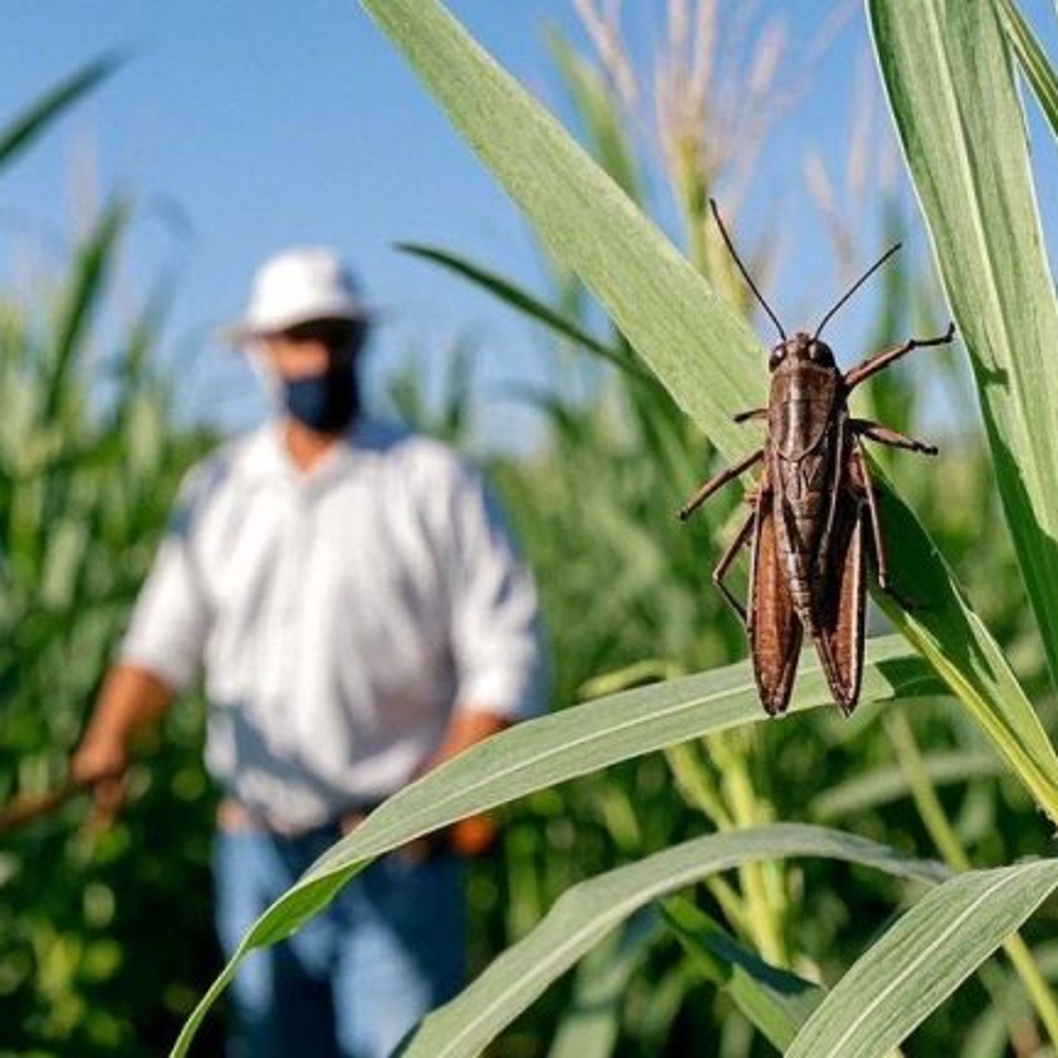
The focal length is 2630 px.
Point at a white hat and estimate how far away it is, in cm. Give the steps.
Position in the image: (300, 292)
Edges: (228, 329), (351, 277)
Apparent size = √((351 − 228)² + (329 − 277)²) = 134 px
True size ≈ 23.2 cm
Distance = focal length × true size / apparent size = 2630 × 23.2 / 134 = 455.3 cm
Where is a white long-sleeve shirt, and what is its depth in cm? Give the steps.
Position in the image: (336, 618)
Edges: (170, 686), (508, 535)
Apparent size = √((508 − 170)² + (686 − 535)²) = 370 px
True size ≈ 63.0 cm
Distance = focal length × true size / apparent size = 2630 × 63.0 / 370 = 447.8 cm
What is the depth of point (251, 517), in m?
4.59
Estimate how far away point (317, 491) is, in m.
4.53
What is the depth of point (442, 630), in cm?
450.6
